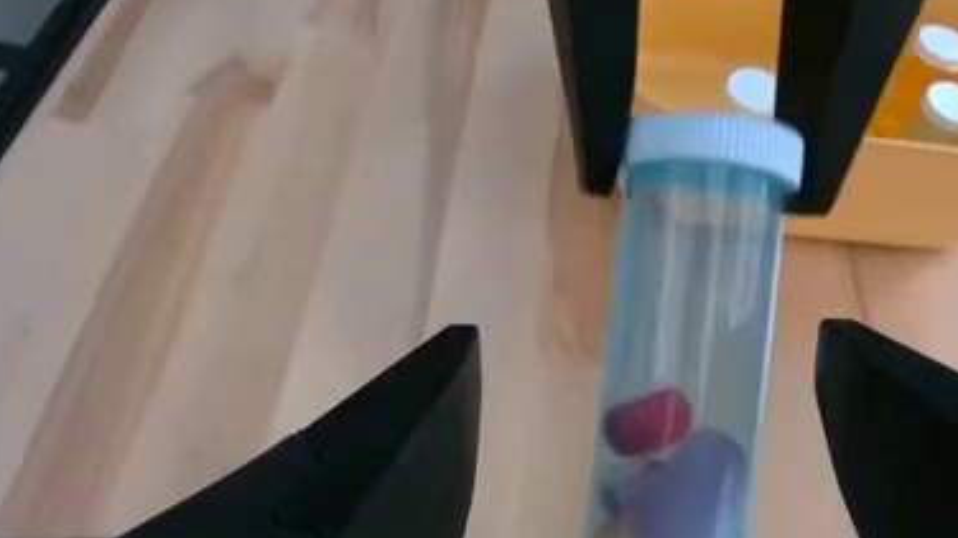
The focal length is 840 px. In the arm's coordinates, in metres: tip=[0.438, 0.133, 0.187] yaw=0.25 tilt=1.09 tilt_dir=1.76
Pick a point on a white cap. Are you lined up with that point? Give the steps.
White cap: pixel (727, 138)
Spot straight below the gripper: (671, 365)
Error right in the picture ≈ 0.003 m
Error up in the picture ≈ 0.015 m
Picture right, in the arm's axes = (cos(yaw), sin(yaw)) = (cos(0.25), sin(0.25)) = (0.969, 0.247)
Picture up, in the arm's axes = (-sin(yaw), cos(yaw)) = (-0.247, 0.969)
Move = error right * picture right + error up * picture up = 0.003 * (0.969, 0.247) + 0.015 * (-0.247, 0.969) = (-0.001, 0.015) m
Target = tip + move = (0.438, 0.133) + (-0.001, 0.015) = (0.437, 0.148) m
Length of the move = sqrt((-0.001)^2 + 0.015^2) = 0.015 m
Lined up (within 0.02 m)? 0.015 < 0.02, so yes
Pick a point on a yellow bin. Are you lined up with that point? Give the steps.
Yellow bin: pixel (926, 189)
Spot straight below the gripper: (671, 365)
Error right in the picture ≈ 0.142 m
Error up in the picture ≈ 0.176 m
Picture right, in the arm's axes = (cos(yaw), sin(yaw)) = (cos(0.25), sin(0.25)) = (0.969, 0.247)
Picture up, in the arm's axes = (-sin(yaw), cos(yaw)) = (-0.247, 0.969)
Move = error right * picture right + error up * picture up = 0.142 * (0.969, 0.247) + 0.176 * (-0.247, 0.969) = (0.094, 0.206) m
Target = tip + move = (0.438, 0.133) + (0.094, 0.206) = (0.532, 0.339) m
Length of the move = sqrt(0.094^2 + 0.206^2) = 0.226 m
Lined up (within 0.02 m)? 0.226 >= 0.02, so no
